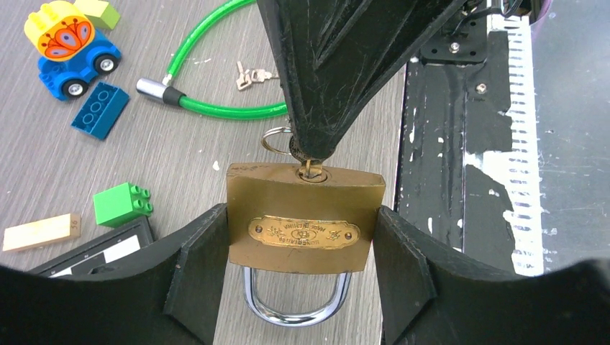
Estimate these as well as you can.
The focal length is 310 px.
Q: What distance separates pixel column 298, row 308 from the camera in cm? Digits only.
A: 28.4
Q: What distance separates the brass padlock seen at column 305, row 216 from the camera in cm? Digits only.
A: 13.1
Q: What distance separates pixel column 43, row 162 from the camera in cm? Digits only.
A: 36.7
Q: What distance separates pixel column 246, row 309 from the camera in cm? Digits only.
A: 28.9
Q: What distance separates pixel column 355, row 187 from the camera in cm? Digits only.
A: 12.5
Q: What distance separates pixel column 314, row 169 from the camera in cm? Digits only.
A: 12.7
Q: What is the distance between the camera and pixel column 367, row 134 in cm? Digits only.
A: 32.9
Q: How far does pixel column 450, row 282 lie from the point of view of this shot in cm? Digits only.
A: 6.5
